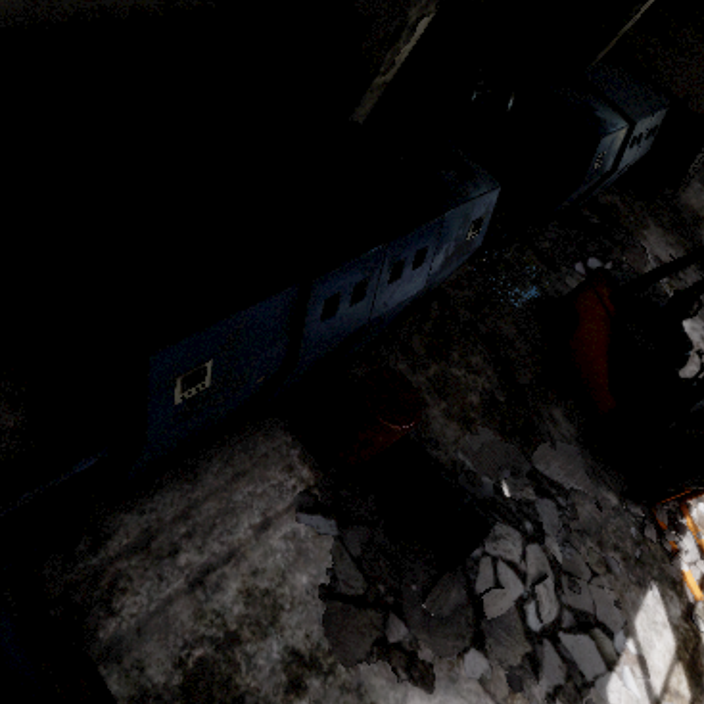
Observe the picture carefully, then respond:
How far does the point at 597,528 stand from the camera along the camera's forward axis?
7.80m

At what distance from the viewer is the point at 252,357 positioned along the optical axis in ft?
16.0

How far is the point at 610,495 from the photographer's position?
8.23m

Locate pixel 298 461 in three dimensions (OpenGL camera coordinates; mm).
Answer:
(-571, -1014, -6132)

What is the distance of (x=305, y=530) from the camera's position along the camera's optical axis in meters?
5.81

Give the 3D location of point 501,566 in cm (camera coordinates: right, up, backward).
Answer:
(137, -200, -644)

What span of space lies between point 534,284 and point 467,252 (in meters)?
2.77

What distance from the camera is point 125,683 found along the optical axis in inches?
177

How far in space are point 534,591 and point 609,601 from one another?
1250 millimetres

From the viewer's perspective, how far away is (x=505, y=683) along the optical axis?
20.1ft

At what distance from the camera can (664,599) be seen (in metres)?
7.76

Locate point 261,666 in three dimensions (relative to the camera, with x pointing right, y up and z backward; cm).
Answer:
(-75, -238, -505)

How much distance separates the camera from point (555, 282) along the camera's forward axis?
33.9 ft

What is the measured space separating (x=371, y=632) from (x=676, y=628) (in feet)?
12.8

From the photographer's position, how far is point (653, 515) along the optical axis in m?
8.39
